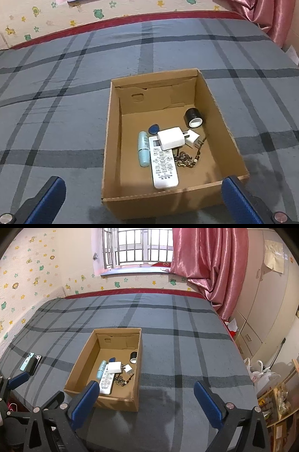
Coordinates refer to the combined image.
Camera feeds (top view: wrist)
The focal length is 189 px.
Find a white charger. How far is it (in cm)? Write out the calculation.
Pixel: (171, 138)
Edges: (159, 142), (183, 135)
Apparent size = sqrt((183 - 159)**2 + (142 - 135)**2) = 25 px
Physical size ~ 5.4 cm
Depth = focal length * physical size / apparent size = 189 * 5.4 / 25 = 40.8 cm
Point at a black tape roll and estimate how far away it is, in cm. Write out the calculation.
Pixel: (194, 118)
Edges: (190, 108), (197, 127)
Apparent size = sqrt((197 - 190)**2 + (127 - 108)**2) = 20 px
Physical size ~ 5.0 cm
Depth = focal length * physical size / apparent size = 189 * 5.0 / 20 = 47.2 cm
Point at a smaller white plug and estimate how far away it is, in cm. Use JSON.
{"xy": [193, 139], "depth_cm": 40.4}
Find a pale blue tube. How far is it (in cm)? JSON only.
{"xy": [143, 148], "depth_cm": 40.6}
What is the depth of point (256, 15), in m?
1.003
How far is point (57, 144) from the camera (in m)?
0.482
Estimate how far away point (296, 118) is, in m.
0.415
